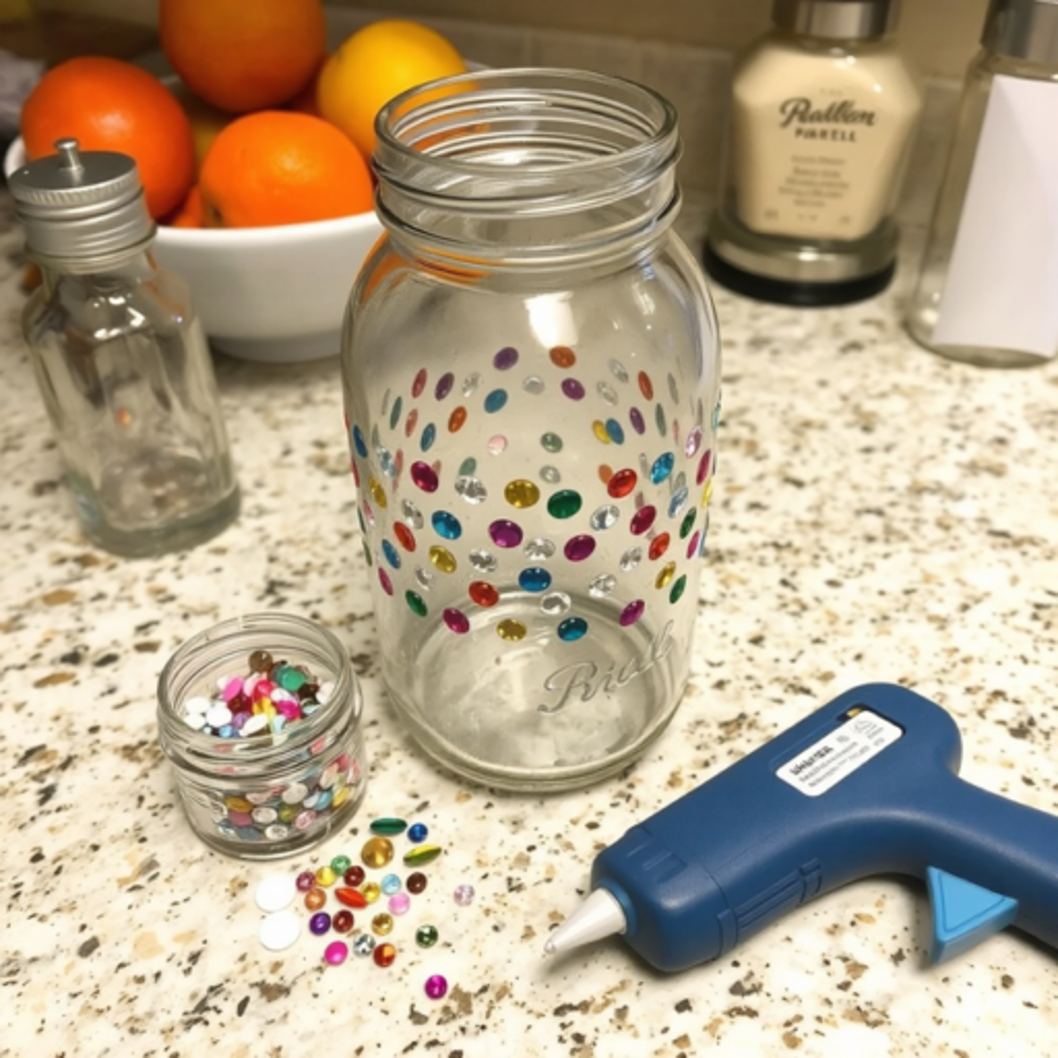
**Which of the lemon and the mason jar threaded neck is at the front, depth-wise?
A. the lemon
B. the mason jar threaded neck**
B

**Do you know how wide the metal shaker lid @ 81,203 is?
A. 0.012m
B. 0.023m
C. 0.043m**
C

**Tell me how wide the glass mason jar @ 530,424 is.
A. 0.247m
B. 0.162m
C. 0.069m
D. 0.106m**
D

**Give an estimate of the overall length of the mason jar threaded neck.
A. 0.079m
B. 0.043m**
A

